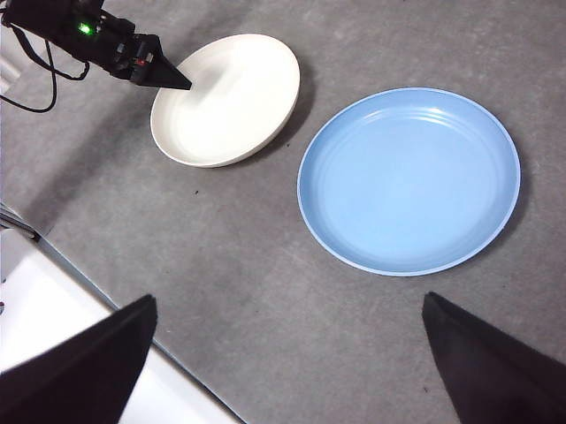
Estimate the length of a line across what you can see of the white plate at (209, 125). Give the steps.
Real span ≈ 19.6 cm
Edges: (171, 156), (283, 44)
Span in pixels = √((283 − 171)² + (156 − 44)²) = 158 px
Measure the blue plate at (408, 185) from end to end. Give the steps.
Real span ≈ 19.8 cm
Edges: (298, 181), (519, 181)
Span in pixels = 519 − 298 = 221 px
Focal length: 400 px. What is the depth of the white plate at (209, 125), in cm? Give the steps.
Depth = focal length × real span / span in pixels = 400 × 19.6 / 158 = 49.6 cm
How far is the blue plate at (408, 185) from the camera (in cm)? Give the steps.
Depth = focal length × real span / span in pixels = 400 × 19.8 / 221 = 35.8 cm
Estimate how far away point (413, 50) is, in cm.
46.3
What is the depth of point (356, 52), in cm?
48.9
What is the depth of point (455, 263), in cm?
33.0
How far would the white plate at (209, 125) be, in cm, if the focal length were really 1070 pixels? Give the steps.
Depth = focal length × real span / span in pixels = 1070 × 19.6 / 158 = 132.7 cm
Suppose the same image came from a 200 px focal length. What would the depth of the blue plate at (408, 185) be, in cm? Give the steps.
Depth = focal length × real span / span in pixels = 200 × 19.8 / 221 = 17.9 cm
